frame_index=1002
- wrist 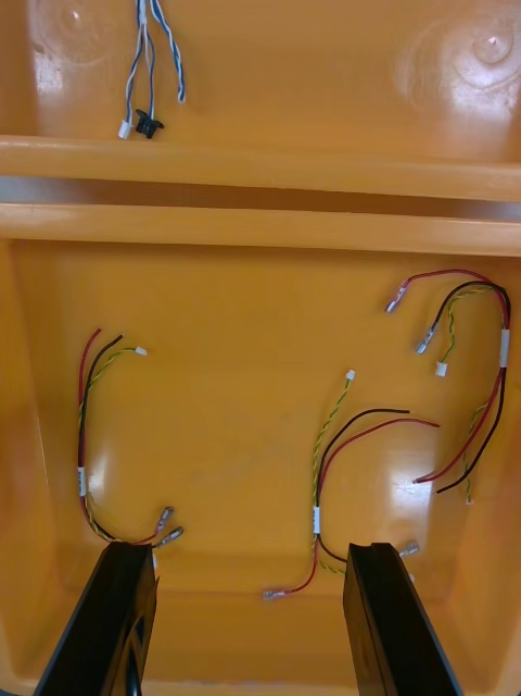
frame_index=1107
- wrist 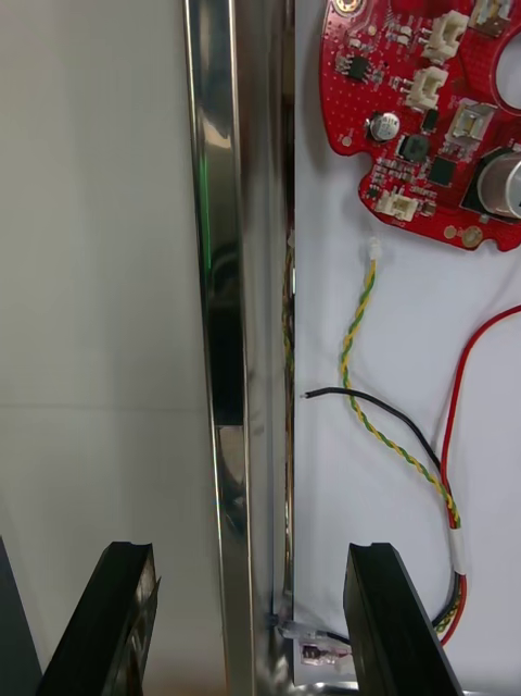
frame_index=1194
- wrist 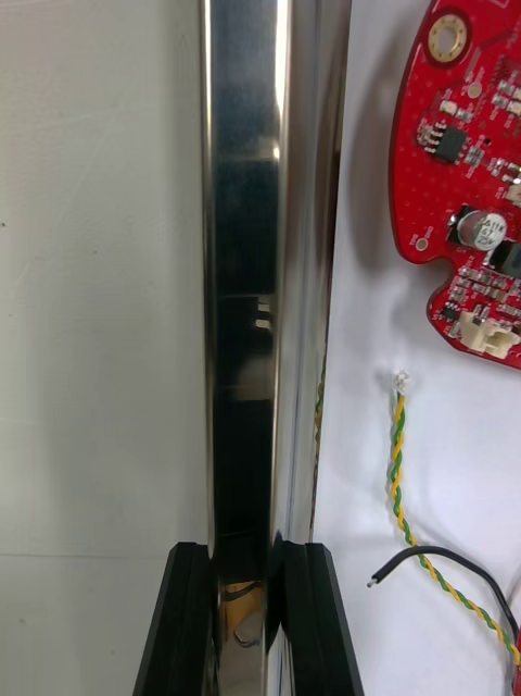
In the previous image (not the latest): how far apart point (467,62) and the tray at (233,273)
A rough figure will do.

Approximately 78 millimetres

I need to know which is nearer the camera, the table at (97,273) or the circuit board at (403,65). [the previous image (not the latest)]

The circuit board

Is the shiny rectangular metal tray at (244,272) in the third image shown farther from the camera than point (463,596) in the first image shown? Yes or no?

No

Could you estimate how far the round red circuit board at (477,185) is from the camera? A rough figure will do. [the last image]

Approximately 74 millimetres

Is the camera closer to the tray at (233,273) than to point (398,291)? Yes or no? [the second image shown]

Yes

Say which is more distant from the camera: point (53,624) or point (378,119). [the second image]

Point (53,624)

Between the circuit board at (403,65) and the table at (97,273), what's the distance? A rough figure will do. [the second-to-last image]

Approximately 109 millimetres

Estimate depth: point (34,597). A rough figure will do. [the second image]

Approximately 209 millimetres

